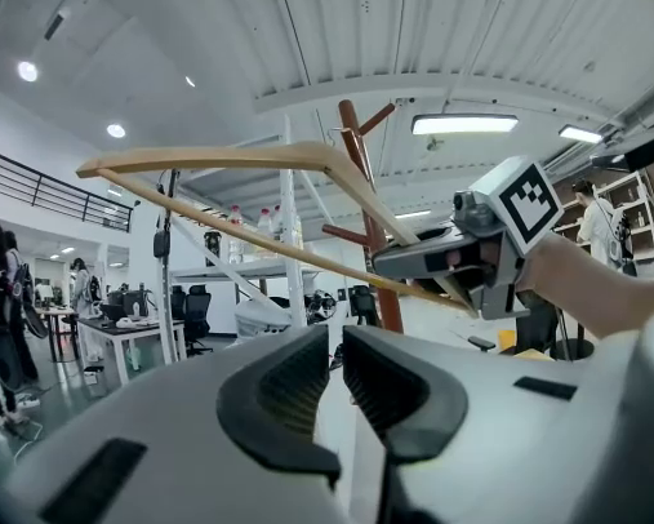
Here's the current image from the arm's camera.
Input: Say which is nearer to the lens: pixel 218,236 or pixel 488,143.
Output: Pixel 218,236.
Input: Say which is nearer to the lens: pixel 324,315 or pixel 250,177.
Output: Pixel 250,177.
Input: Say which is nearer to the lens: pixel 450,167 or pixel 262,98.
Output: Pixel 262,98.
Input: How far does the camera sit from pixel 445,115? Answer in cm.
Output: Somewhere near 127 cm.
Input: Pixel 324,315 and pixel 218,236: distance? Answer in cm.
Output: It comes to 99 cm.
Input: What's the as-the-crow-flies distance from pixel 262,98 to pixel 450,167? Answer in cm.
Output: About 330 cm.
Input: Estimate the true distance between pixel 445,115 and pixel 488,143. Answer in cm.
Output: Around 176 cm.
